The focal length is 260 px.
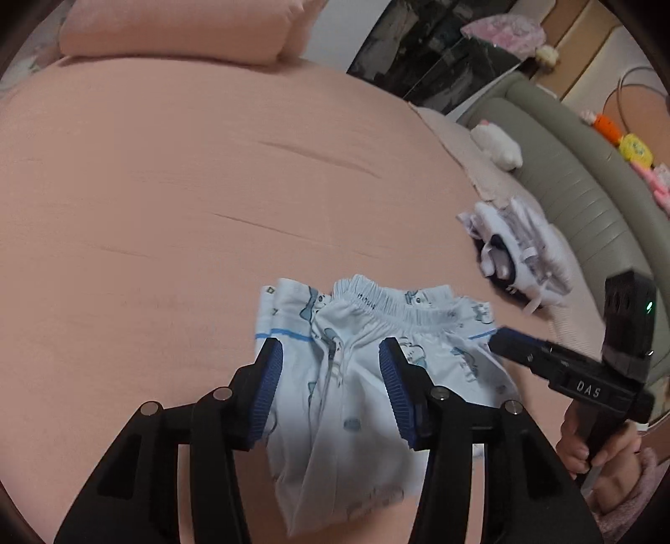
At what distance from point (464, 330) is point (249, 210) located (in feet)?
0.764

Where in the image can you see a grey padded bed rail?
(586, 188)

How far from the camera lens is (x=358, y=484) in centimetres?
11.7

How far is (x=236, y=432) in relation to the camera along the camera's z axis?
6.2 centimetres

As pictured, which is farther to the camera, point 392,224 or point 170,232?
point 392,224

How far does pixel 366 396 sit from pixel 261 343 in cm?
7.5

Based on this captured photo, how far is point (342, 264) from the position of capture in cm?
22.4

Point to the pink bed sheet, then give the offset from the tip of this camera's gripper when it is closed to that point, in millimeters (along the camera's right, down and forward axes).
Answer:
(188, 188), offset (-124, -114, 65)

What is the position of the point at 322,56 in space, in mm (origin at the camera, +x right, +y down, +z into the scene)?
(-41, -1515, 1289)

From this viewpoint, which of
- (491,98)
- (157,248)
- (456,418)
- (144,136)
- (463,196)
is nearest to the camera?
(456,418)

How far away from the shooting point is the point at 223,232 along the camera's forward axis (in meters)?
0.189

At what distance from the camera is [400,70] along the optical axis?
4.653ft

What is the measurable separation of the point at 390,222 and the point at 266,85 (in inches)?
16.08

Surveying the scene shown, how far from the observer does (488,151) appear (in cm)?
84.6

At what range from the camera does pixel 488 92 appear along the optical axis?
3.149 feet

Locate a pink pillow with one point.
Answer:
(180, 29)

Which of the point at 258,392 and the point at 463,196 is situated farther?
the point at 463,196

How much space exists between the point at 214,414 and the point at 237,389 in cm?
1.5

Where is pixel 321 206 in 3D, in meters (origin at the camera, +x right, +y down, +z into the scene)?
(-0.007, -0.073, 0.256)

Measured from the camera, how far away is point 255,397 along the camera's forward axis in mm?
75

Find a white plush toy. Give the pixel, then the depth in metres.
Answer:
[498,144], 0.794 metres
